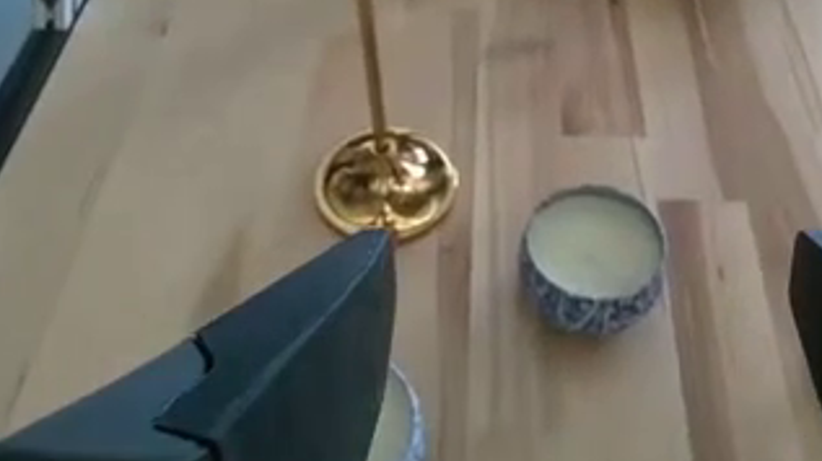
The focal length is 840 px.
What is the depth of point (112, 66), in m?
0.447
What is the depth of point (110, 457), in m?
0.049
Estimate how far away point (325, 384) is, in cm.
7.8
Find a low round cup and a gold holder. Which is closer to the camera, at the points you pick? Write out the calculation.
Low round cup: pixel (592, 244), depth ≈ 35.0 cm
Gold holder: pixel (385, 185), depth ≈ 38.8 cm
Compare the depths: 35.0 < 38.8
Closer: low round cup
